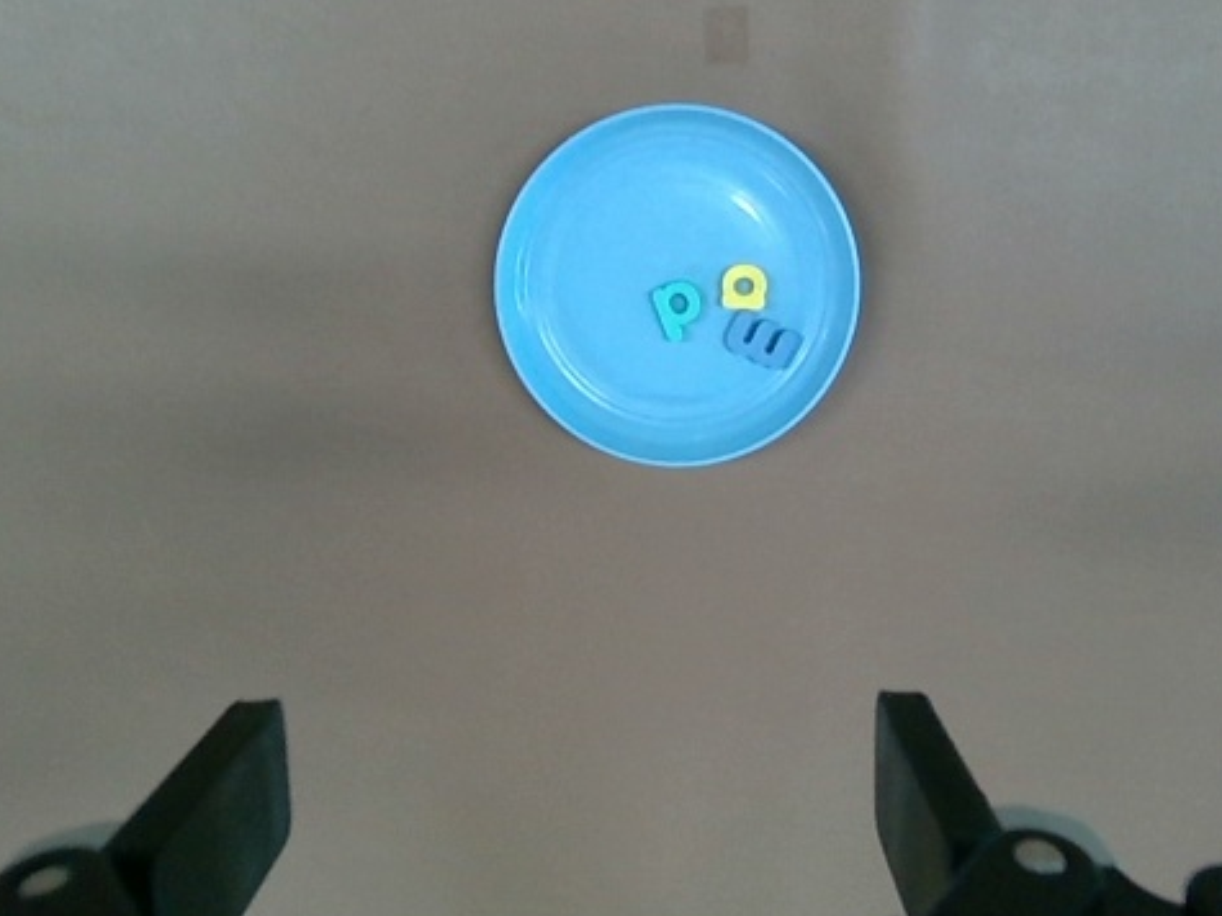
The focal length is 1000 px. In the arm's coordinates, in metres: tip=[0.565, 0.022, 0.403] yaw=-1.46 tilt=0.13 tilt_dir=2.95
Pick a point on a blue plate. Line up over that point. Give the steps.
Blue plate: at (644, 346)
Where the gripper would land: (656, 300)
Gap right in the picture ~ -0.007 m
Gap up in the picture ~ -0.026 m
Picture right, in the arm's axes = (cos(yaw), sin(yaw)) = (cos(-1.46), sin(-1.46)) = (0.111, -0.994)
Picture up, in the arm's axes = (-sin(yaw), cos(yaw)) = (0.994, 0.111)
Move = gap right * picture right + gap up * picture up = -0.007 * (0.111, -0.994) + (-0.026) * (0.994, 0.111) = (-0.027, 0.004) m
Goal = tip + move = (0.565, 0.022) + (-0.027, 0.004) = (0.538, 0.026) m
Distance to move = sqrt((-0.027)**2 + 0.004**2) = 0.027 m
Lined up before moving (within 0.02 m)? 0.027 >= 0.02, so no
